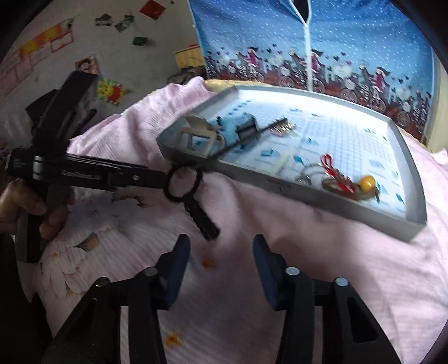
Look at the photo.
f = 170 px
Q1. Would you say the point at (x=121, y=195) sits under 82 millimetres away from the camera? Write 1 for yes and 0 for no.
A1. 0

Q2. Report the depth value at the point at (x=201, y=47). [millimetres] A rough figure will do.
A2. Around 898 millimetres

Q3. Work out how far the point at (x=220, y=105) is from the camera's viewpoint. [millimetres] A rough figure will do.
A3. Around 315 millimetres

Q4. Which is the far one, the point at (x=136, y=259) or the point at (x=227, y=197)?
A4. The point at (x=227, y=197)

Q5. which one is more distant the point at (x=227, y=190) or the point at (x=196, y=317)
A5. The point at (x=227, y=190)

